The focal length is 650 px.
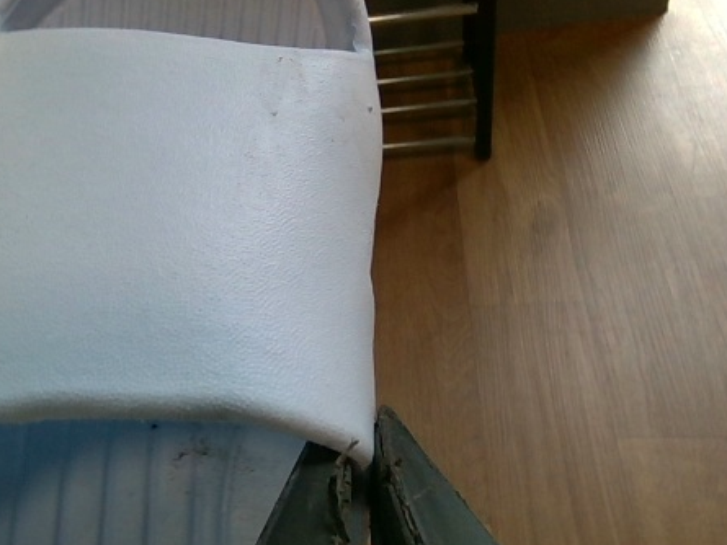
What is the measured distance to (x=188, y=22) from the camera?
0.139 metres

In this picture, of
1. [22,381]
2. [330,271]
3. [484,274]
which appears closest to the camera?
[22,381]

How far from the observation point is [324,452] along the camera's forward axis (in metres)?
0.079

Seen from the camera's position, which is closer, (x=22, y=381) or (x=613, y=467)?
(x=22, y=381)

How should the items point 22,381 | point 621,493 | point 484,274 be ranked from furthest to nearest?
point 484,274
point 621,493
point 22,381

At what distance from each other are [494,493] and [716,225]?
13.69 inches

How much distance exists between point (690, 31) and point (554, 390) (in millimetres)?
528

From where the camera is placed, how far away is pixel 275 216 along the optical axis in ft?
0.304

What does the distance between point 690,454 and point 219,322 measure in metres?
0.547

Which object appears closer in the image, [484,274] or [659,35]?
[484,274]

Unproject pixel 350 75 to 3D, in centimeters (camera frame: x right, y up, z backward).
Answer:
(-0.2, 3.5, -11.6)

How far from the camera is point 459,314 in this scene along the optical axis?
0.626 meters

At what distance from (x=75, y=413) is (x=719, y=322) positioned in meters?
0.628

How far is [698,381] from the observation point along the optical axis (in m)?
0.566

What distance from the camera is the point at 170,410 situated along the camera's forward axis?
0.244 feet

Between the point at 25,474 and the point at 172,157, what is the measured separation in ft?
0.212

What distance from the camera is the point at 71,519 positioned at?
11.0cm

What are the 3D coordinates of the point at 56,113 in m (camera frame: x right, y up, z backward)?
(-0.049, 0.025, -0.099)

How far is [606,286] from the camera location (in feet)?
2.061

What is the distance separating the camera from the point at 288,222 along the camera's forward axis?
0.306 ft

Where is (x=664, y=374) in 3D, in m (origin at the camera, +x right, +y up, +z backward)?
(0.254, -0.087, -0.573)

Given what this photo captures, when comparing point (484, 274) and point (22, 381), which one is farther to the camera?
point (484, 274)

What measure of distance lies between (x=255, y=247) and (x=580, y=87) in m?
0.782
